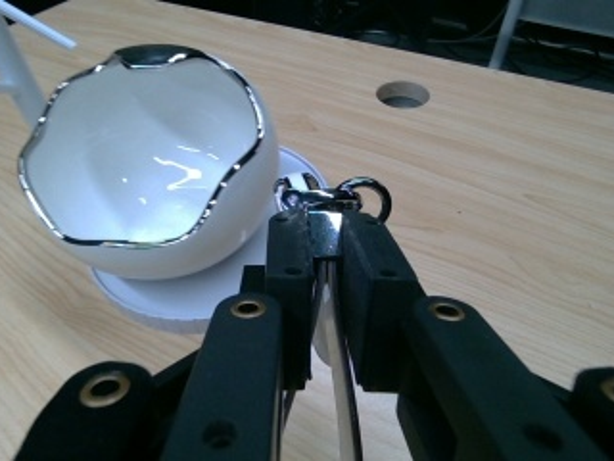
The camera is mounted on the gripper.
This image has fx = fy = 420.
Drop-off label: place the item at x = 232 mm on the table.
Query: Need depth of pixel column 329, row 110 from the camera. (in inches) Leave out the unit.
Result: 15.1
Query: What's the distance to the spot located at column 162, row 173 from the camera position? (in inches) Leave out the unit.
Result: 10.8
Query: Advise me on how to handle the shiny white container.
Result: Grip it gently and keep it level, as it may be breakable and its finish could scratch.
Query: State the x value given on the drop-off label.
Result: The label gives an x value of 232 mm.
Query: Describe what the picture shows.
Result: A black gripper holds a shiny metal item with a ring over a light wooden table, next to a white bowl with a wavy silver rim on a round white base.
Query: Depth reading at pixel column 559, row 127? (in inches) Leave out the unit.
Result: 14.0
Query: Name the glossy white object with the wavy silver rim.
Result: A bowl
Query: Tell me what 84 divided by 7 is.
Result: 84 divided by 7 is 12.
